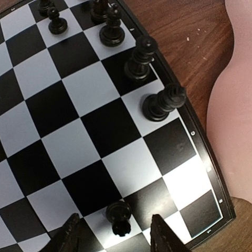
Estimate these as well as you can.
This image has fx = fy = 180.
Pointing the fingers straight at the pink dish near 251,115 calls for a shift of 3.7 inches to the right and 2.2 inches up.
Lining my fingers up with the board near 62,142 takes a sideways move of 1.5 inches to the left.
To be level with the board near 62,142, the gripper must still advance 1.6 inches.
